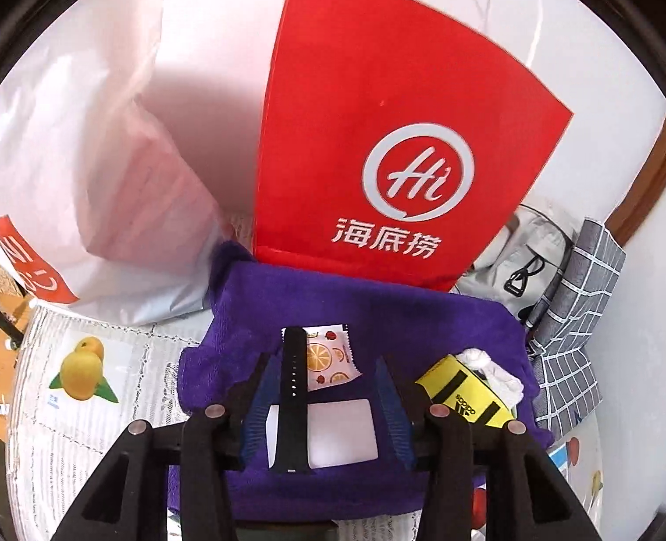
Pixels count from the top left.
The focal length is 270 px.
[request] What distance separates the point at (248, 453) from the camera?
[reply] around 6.4 cm
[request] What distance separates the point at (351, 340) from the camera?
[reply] around 25.4 cm
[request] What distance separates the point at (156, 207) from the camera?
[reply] around 14.1 cm
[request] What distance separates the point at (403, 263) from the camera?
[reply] around 25.4 cm
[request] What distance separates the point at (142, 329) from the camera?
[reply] around 20.2 cm
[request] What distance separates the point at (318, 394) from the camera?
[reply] around 20.7 cm
